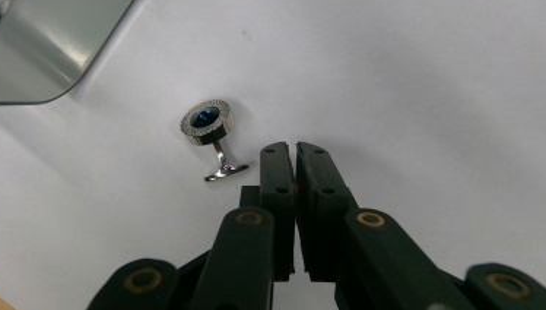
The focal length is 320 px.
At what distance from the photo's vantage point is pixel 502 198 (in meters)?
0.119

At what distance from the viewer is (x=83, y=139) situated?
0.117 m

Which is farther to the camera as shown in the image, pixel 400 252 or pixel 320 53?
pixel 320 53

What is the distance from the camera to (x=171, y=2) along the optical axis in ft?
0.356

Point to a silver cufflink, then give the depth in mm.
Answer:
(209,132), 94 mm

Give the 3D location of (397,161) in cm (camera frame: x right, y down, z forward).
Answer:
(4.5, 0.2, 11.7)

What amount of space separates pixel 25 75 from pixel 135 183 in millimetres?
49

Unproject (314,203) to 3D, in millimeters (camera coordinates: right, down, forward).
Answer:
(10, 11, 74)

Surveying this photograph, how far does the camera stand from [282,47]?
0.111 m

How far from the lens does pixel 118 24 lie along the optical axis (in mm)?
110

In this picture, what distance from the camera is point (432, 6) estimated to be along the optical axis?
0.108 metres

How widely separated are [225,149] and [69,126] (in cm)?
6.0

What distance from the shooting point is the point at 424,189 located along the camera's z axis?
11.9cm

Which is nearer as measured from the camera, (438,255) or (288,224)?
(288,224)

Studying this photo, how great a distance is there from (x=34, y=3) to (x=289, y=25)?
0.078m

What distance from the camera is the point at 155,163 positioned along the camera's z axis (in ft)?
0.388

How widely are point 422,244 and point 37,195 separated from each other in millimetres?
151
